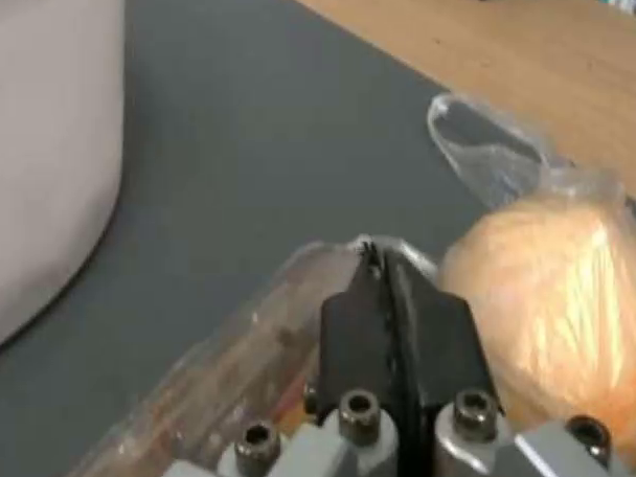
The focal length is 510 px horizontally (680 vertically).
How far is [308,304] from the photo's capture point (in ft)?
0.593

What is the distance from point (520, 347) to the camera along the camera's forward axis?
0.144m

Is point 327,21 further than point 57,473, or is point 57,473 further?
point 327,21

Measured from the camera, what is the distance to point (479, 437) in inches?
3.48

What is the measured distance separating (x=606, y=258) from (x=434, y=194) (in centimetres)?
11.0

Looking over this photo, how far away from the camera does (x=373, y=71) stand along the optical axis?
1.059 ft

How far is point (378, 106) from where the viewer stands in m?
0.296

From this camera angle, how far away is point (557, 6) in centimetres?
44.5

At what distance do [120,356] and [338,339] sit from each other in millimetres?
96

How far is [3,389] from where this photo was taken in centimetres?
16.3

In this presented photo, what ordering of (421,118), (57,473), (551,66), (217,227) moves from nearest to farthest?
(57,473), (217,227), (421,118), (551,66)

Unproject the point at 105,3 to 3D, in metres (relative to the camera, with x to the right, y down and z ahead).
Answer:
(-0.067, -0.055, 0.166)

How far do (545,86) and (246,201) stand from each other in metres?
0.227

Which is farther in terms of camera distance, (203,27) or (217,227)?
(203,27)

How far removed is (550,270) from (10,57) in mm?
150

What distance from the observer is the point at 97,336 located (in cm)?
17.9

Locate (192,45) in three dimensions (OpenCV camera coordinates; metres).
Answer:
(-0.077, -0.089, 0.322)

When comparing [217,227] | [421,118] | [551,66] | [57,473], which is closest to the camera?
[57,473]

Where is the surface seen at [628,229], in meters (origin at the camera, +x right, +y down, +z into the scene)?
(0.094, -0.002, 0.150)

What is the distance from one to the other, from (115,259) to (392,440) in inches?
5.77

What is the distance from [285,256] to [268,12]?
0.655ft

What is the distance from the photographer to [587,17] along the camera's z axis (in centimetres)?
43.4

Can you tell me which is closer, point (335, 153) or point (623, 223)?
point (623, 223)
